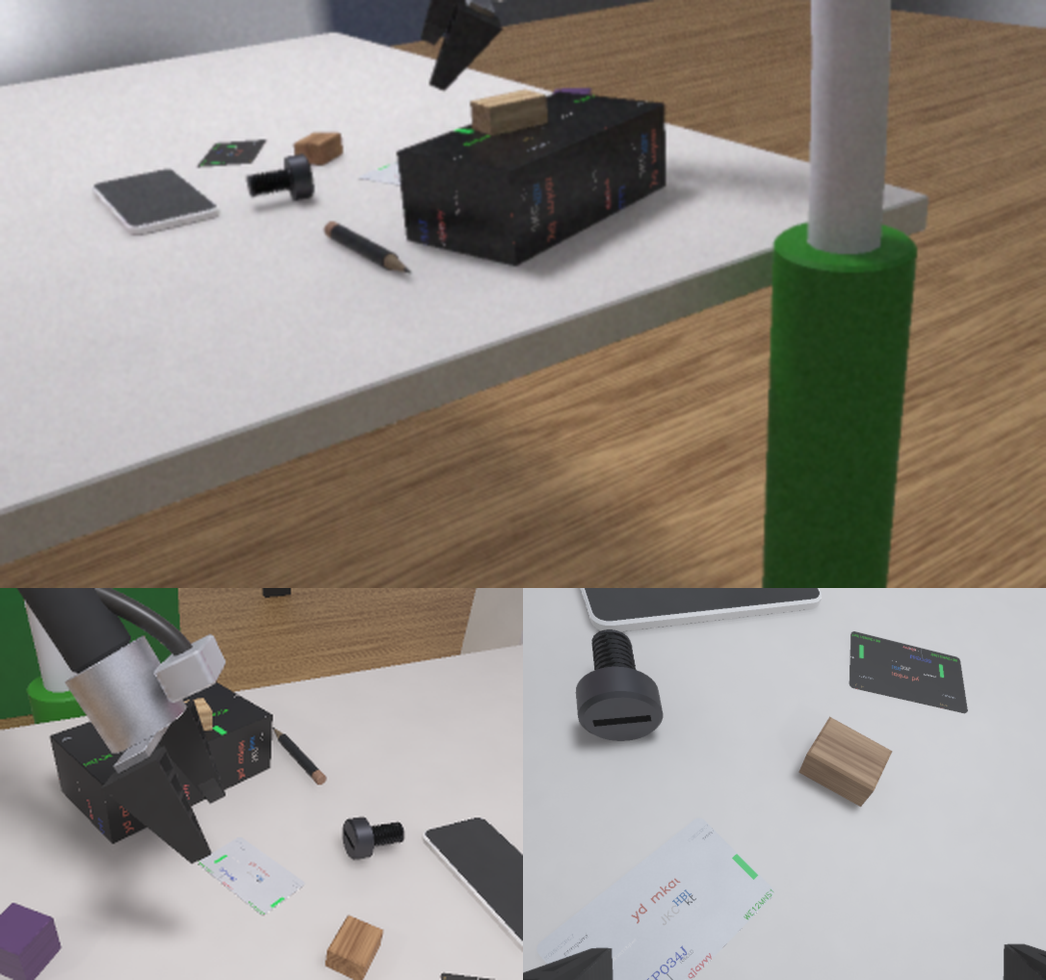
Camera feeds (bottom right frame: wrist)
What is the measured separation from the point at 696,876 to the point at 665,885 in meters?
0.014

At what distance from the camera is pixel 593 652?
21.4 cm

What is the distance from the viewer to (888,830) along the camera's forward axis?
0.221m

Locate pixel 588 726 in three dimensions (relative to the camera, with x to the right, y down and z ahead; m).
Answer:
(-0.093, -0.027, 0.198)

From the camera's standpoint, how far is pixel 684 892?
0.606 ft

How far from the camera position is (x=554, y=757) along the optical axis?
0.206 m

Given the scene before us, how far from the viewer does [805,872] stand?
20.1 cm

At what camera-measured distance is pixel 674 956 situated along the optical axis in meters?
0.171

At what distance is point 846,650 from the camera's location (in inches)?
11.15

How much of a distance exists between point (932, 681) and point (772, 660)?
4.49 inches

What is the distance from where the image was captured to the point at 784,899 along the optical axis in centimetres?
19.2

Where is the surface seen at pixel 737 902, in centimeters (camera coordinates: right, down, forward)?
(-2.2, 5.5, 18.7)

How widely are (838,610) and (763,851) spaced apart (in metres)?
0.197

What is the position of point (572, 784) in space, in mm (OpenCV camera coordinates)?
(-102, 1, 200)

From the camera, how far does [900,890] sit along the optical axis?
205mm

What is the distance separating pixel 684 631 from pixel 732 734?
0.083m
